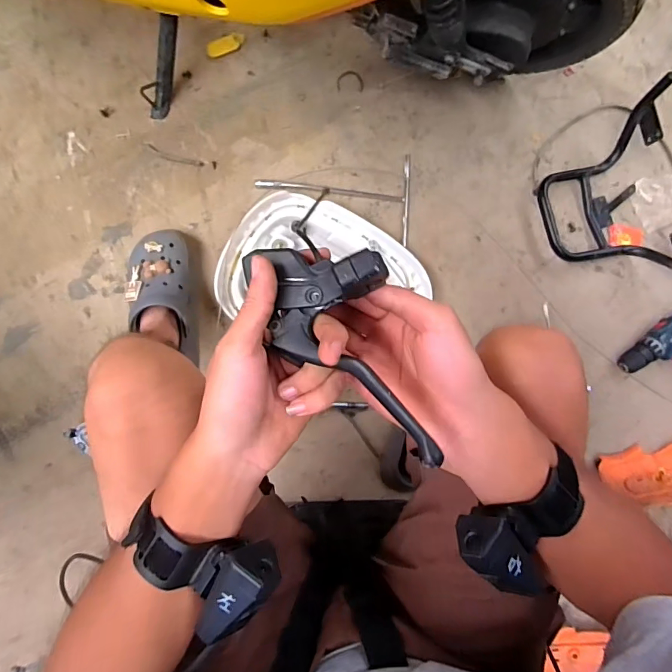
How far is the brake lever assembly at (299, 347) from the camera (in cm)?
26.5
